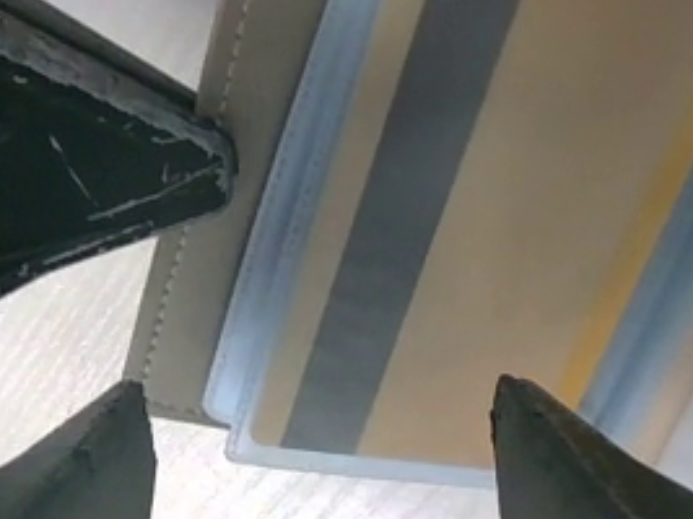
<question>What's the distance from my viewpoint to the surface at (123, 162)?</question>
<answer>13.7 centimeters</answer>
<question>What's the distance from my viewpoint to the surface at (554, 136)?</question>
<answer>15.9 centimeters</answer>
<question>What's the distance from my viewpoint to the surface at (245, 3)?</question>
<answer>14.7 centimeters</answer>
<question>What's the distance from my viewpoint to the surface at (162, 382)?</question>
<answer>17.9 centimeters</answer>
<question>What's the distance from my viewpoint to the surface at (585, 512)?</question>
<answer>9.8 centimeters</answer>
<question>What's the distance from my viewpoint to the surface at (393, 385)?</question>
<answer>17.4 centimeters</answer>
